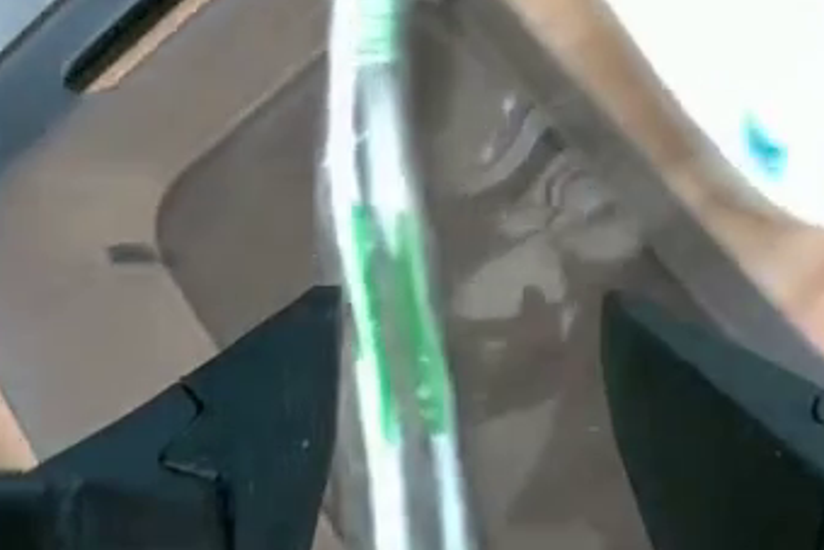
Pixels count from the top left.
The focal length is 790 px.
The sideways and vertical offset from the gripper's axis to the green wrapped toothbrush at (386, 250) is 1.3 centimeters to the left and 2.9 centimeters down.
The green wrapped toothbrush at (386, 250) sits 9.2 centimeters from the gripper's fingertips.
